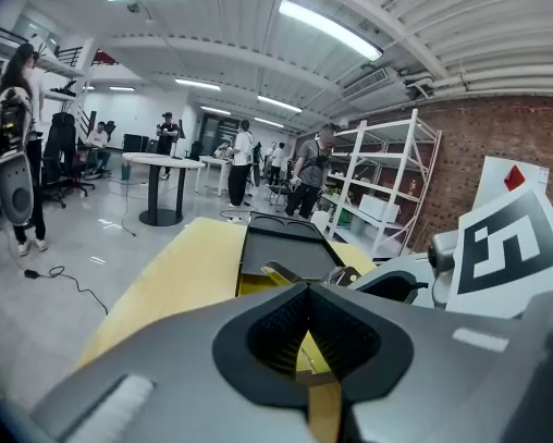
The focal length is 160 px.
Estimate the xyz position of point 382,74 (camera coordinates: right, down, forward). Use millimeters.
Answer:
(2841, -4200, 2978)

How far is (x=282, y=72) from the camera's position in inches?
192.72

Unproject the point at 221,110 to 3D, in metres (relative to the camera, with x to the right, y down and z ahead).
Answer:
(-4.161, -7.663, 10.147)

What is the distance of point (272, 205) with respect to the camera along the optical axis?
7.54 meters

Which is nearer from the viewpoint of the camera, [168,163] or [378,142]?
[168,163]

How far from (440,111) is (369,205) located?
11.765 ft

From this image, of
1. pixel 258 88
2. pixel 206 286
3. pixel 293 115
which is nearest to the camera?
pixel 206 286

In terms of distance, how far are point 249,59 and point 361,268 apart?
288.88 inches

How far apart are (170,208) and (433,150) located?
25.749 feet

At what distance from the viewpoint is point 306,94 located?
6992 mm

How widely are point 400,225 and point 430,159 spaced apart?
2.08 m

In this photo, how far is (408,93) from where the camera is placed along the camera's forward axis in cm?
306.9

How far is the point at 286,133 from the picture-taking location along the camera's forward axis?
35.899 feet

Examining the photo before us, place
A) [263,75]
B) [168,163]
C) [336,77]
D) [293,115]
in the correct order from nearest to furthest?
[168,163] → [336,77] → [263,75] → [293,115]

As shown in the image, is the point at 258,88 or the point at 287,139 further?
the point at 287,139

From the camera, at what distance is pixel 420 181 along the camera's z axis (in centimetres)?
337.2

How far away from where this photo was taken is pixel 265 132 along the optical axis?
35.549 feet

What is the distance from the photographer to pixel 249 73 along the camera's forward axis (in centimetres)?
614.8

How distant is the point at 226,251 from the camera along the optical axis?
83.1cm

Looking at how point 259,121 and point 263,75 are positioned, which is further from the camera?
point 259,121

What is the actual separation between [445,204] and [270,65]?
7.36 m

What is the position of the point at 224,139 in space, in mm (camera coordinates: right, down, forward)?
(-3830, -5682, 10891)

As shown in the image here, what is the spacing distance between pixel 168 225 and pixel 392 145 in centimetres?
721.9
